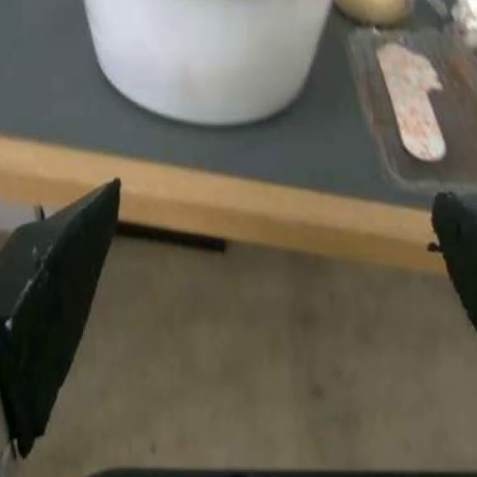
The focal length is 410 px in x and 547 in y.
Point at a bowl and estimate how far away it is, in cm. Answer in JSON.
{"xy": [203, 12], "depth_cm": 24.8}
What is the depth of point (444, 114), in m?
0.35
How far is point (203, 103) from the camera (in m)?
0.29
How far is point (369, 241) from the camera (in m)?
0.28
